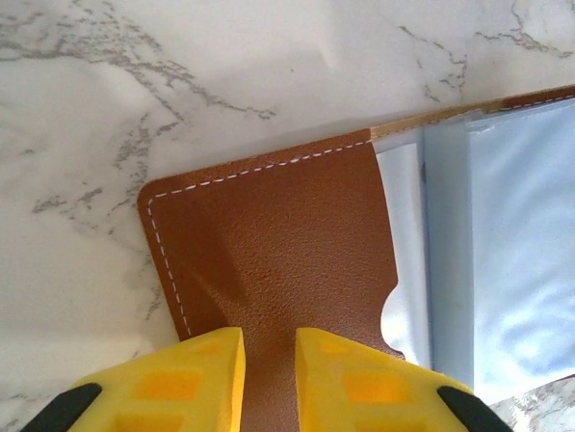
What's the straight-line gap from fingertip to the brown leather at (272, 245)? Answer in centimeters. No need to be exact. Approximately 3 centimeters
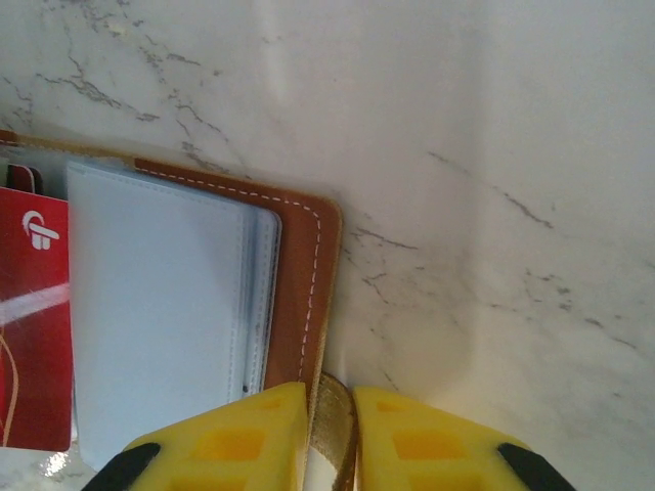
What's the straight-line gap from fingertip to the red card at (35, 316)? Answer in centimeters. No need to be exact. Approximately 9 centimeters
